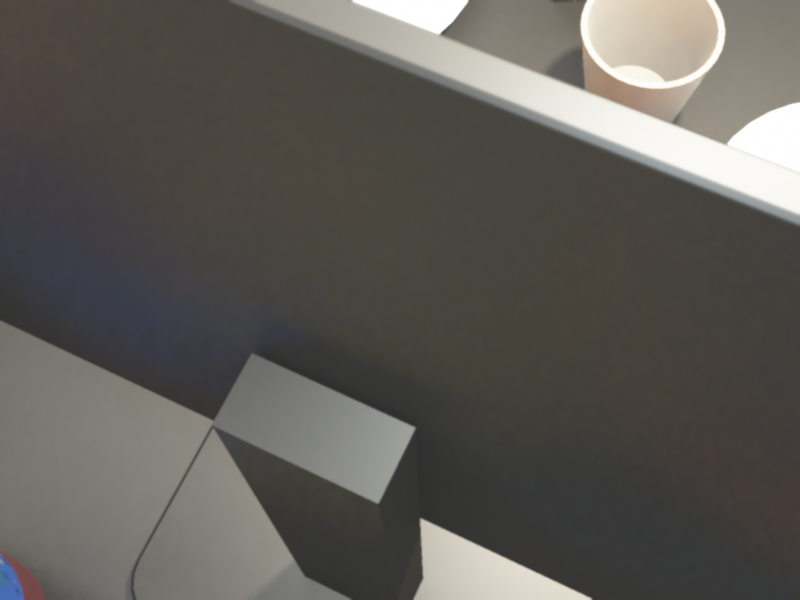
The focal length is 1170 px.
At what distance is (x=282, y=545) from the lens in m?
0.60

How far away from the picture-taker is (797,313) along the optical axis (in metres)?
0.19

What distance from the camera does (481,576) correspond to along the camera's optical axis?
594 millimetres

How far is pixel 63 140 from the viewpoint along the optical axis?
27.0cm

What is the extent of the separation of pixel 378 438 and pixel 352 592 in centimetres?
24.0

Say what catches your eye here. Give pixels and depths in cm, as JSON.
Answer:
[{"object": "cup", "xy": [650, 51], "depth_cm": 70.2}]

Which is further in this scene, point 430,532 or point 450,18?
point 450,18

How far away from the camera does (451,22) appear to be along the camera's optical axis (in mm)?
736

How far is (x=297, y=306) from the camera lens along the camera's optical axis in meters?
0.30

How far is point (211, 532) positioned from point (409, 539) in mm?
183

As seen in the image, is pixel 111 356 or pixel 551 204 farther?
pixel 111 356

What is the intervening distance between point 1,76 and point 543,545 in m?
0.25

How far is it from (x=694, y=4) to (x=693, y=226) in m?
0.52

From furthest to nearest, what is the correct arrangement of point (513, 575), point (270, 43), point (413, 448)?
point (513, 575) > point (413, 448) > point (270, 43)

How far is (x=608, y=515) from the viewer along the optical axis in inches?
13.38

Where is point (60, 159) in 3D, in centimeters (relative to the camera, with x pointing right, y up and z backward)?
(-8.2, 3.4, -28.3)

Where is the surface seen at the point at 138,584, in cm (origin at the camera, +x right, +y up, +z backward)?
(-13.3, -14.5, -59.7)

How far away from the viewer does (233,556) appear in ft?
1.97
